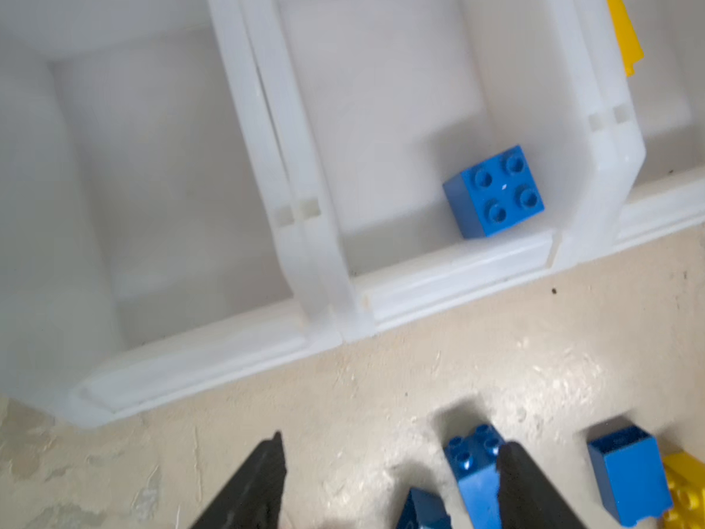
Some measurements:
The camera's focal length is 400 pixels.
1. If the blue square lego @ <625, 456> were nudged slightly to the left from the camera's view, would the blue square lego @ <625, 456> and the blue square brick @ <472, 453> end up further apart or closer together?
closer together
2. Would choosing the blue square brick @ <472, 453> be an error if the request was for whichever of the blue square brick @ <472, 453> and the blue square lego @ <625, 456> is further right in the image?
yes
